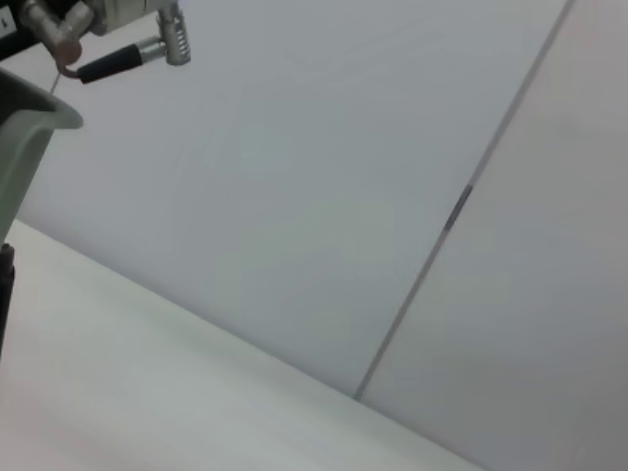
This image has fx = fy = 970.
Input: What's the distance between the surface at <452, 134> and the surface at <554, 105> in inches?
Output: 3.4 in.
Input: Range to the surface at <569, 239> in inches?
Output: 33.7 in.
Input: Tell me how far into the scene the surface at <554, 105> sits, measured from the camera. I need it in inches.
Output: 33.4 in.
